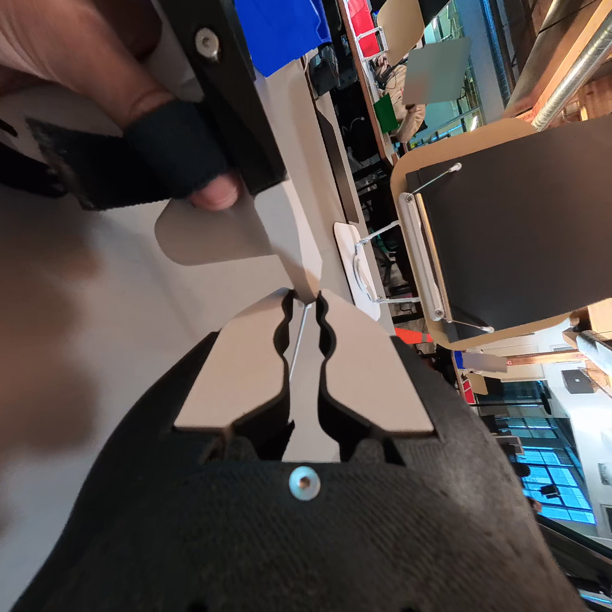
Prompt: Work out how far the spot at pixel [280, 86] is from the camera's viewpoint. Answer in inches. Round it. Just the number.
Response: 17

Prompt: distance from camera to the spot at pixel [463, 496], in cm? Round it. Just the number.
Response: 5

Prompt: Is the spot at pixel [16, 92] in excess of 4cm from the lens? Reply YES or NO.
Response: YES

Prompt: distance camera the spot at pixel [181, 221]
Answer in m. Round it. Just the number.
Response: 0.10

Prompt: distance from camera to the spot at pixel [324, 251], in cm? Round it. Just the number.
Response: 43

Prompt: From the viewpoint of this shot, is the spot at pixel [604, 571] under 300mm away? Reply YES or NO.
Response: NO

